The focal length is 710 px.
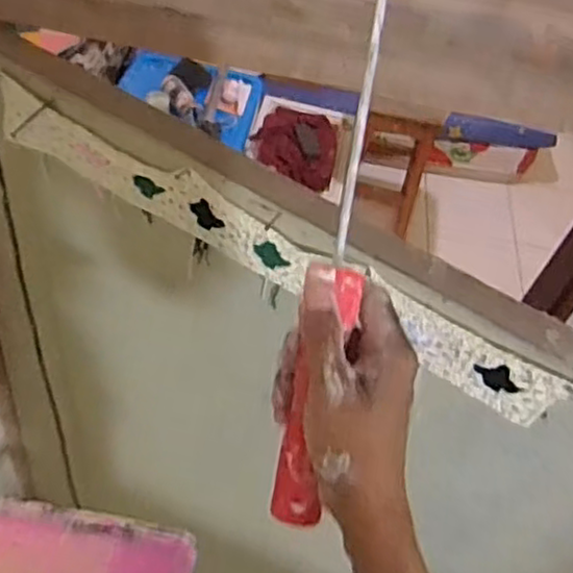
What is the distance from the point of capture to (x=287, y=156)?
2.848m

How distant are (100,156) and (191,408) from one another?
56.9 centimetres

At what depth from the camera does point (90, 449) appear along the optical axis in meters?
1.222

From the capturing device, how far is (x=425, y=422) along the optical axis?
0.734m

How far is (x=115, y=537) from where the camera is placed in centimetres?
57.2

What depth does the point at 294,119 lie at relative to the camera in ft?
9.340

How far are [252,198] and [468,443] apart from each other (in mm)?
310

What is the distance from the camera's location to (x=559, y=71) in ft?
2.302

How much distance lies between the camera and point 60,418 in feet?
3.925

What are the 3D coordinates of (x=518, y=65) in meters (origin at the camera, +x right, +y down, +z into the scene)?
(0.234, -0.226, 0.700)

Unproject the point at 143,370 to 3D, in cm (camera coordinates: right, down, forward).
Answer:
(-22.7, 12.1, 115.3)

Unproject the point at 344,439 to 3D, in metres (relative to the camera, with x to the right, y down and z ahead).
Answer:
(0.027, 0.070, 0.371)

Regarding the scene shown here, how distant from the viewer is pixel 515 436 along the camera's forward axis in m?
0.679

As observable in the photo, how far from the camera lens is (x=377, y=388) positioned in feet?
1.252

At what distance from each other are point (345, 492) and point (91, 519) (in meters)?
0.271
